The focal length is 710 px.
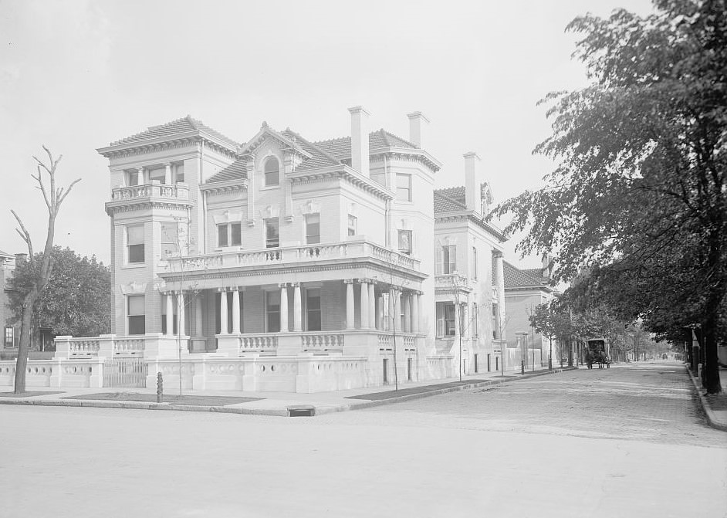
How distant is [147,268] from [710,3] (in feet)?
105

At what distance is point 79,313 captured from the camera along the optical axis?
2625 inches

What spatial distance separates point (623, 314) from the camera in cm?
2673

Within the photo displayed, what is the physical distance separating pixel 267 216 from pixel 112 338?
9.79 m

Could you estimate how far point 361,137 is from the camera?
37.9 m

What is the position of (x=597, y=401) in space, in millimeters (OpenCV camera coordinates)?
(7509, 4577, 22703)

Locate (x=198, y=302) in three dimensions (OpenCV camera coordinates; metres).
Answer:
(-8.64, 2.27, 37.12)

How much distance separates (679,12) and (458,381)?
24.5 metres

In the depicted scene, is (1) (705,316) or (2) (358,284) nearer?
(1) (705,316)

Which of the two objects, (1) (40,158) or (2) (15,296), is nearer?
(1) (40,158)

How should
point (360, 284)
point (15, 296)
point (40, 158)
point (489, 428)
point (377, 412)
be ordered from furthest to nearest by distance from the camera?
point (15, 296), point (360, 284), point (40, 158), point (377, 412), point (489, 428)

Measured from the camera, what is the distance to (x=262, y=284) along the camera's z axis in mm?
33438

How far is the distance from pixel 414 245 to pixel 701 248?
80.9ft

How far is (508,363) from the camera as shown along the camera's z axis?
59594mm

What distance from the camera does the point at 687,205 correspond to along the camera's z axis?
1855 cm

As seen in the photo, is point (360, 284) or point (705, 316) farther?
point (360, 284)

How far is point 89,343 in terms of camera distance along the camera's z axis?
35375 millimetres

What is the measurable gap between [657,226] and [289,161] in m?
20.8

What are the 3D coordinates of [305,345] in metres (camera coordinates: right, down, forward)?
(-2.63, 3.90, 31.97)

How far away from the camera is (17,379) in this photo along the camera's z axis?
88.4 ft

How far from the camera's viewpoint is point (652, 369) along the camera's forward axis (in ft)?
207

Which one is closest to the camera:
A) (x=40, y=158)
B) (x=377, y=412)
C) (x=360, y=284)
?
(x=377, y=412)

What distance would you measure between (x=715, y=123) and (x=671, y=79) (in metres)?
1.11
